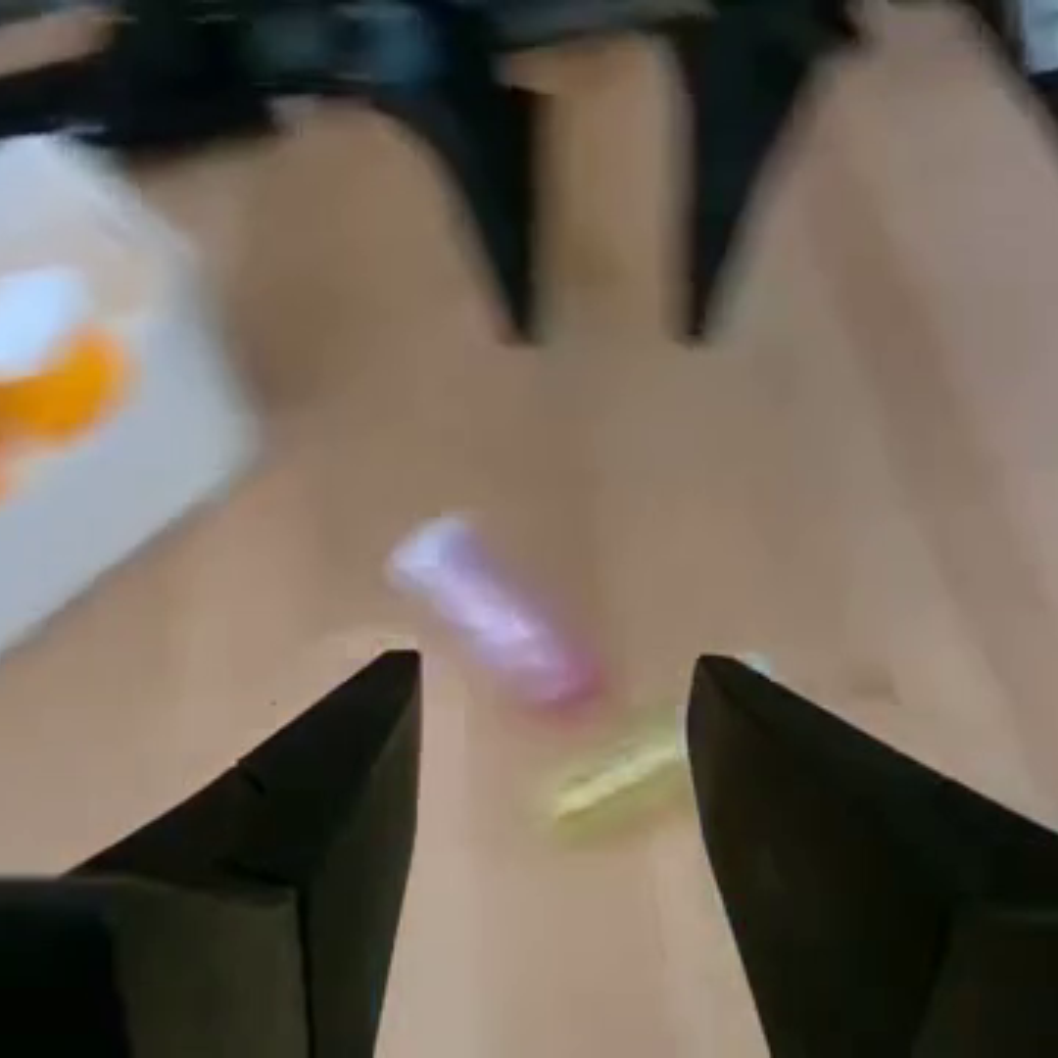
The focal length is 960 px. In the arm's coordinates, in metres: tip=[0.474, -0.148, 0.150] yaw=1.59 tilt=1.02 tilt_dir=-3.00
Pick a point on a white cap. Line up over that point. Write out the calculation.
White cap: at (24, 318)
Where the gripper would land: (644, 996)
Offset right in the picture ≈ -0.176 m
Offset up in the picture ≈ 0.197 m
Picture right, in the arm's axes = (cos(yaw), sin(yaw)) = (cos(1.59), sin(1.59)) = (-0.019, 1.000)
Picture up, in the arm's axes = (-sin(yaw), cos(yaw)) = (-1.000, -0.019)
Move = offset right * picture right + offset up * picture up = -0.176 * (-0.019, 1.000) + 0.197 * (-1.000, -0.019) = (-0.194, -0.180) m
Target = tip + move = (0.474, -0.148) + (-0.194, -0.180) = (0.280, -0.328) m
Length of the move = sqrt((-0.194)^2 + (-0.180)^2) = 0.265 m
Lined up before the move (within 0.02 m)? 0.265 >= 0.02, so no
